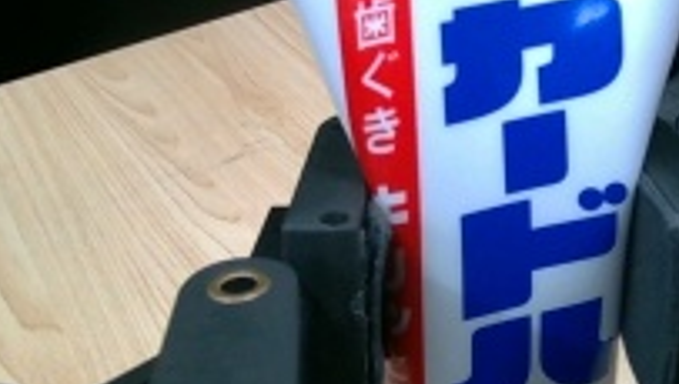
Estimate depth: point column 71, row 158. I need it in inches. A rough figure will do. 17 in
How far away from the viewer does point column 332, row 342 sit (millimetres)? 79 mm
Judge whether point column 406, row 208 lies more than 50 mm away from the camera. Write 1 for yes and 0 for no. 1
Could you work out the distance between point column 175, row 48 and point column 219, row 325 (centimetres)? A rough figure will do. 49 cm
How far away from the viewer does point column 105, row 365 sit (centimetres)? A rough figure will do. 33 cm
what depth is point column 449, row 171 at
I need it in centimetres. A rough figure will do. 8 cm
